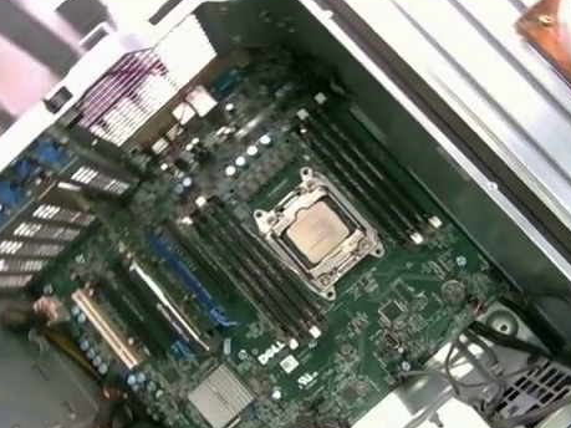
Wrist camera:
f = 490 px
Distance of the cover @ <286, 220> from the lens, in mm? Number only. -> 428
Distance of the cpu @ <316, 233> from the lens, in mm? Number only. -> 421
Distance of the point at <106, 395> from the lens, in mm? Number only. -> 409
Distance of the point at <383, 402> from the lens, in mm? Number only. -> 421
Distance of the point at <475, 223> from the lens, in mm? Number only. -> 377
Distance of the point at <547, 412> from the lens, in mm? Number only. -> 314
